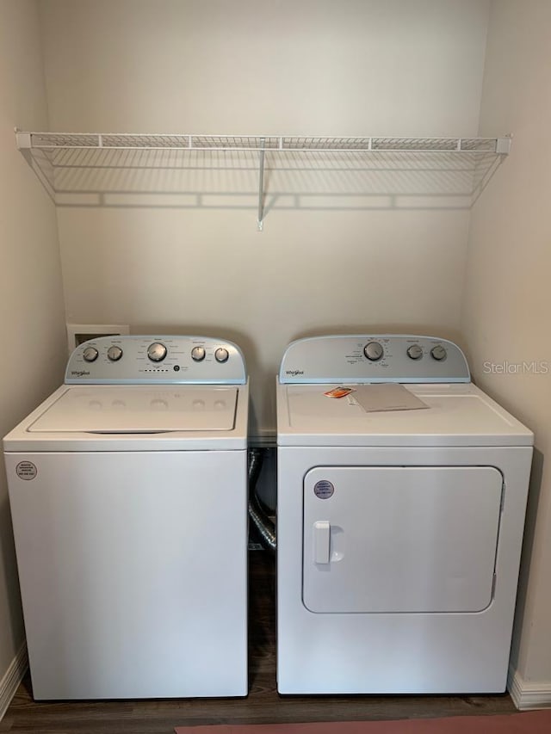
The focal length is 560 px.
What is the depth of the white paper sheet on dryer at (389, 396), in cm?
180.0
